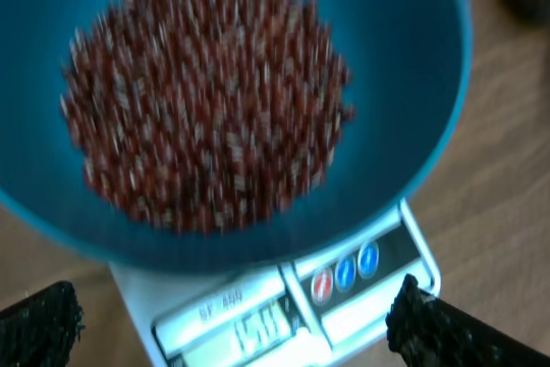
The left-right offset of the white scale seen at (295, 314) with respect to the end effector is 2.8 cm right.
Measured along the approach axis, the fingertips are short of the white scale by 4.9 cm.
